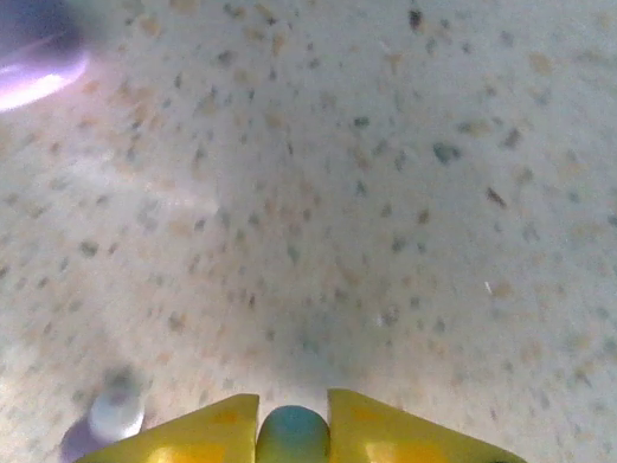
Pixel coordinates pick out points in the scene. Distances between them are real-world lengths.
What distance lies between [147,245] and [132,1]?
1.71 inches

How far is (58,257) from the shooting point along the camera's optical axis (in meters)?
0.094

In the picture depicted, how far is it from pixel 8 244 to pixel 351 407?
77 millimetres

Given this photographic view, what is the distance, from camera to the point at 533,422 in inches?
4.07

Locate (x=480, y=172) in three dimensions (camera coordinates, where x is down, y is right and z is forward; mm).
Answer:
(-10, 28, 78)

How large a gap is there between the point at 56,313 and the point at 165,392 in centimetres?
3.2

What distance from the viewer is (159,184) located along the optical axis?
8.4 centimetres

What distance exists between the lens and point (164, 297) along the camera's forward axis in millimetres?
96

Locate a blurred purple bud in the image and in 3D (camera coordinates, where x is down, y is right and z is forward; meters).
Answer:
(10, 47), at (-0.025, -0.041, 0.062)

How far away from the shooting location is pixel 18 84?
0.064 m

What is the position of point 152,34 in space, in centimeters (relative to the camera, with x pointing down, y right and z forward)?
(-3.1, -2.5, 7.2)

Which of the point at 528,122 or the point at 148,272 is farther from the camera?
the point at 148,272

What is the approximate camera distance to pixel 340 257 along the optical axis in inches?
3.46

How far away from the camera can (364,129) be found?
0.250 ft

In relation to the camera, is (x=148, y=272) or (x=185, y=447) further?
(x=148, y=272)

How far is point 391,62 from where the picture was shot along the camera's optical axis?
0.233ft

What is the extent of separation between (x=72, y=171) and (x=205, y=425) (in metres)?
0.052
